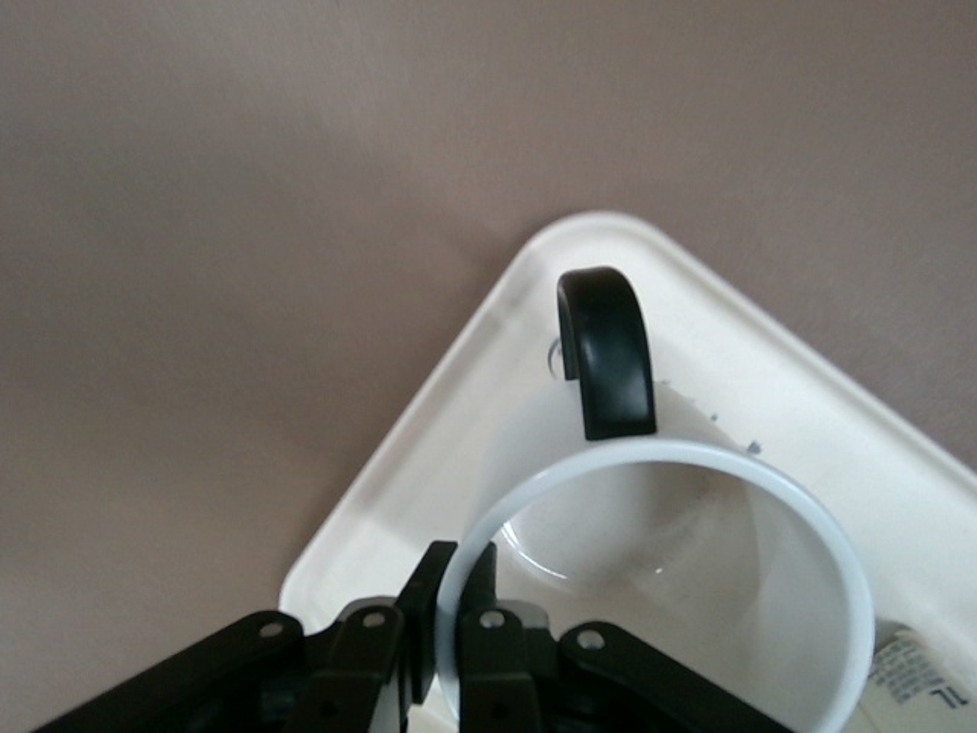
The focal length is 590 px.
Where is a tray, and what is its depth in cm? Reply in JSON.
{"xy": [901, 495], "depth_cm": 22.0}
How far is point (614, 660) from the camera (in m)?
0.10
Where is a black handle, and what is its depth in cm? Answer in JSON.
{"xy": [602, 324], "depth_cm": 12.5}
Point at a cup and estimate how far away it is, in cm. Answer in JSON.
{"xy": [666, 535], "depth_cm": 20.3}
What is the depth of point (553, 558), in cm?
21.2
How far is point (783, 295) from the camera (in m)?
0.21
